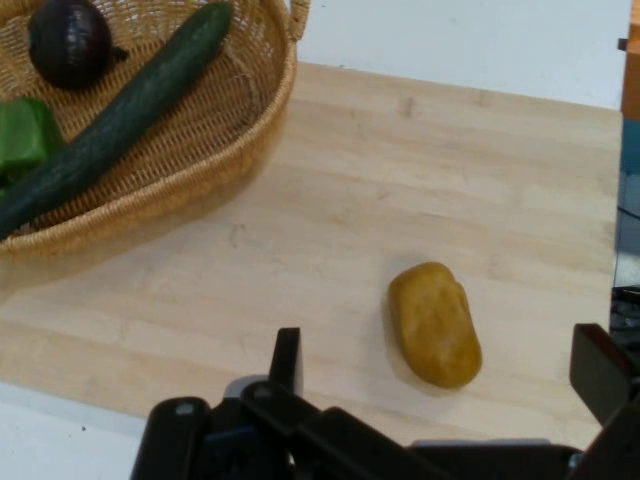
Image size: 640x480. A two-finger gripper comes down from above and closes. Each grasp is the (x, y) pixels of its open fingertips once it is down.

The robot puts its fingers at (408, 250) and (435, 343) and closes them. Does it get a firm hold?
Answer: No

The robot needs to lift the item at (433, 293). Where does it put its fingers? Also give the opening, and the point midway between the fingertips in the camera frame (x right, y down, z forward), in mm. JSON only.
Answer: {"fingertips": [[380, 341], [480, 320]], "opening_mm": 77, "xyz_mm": [83, 69, 455]}

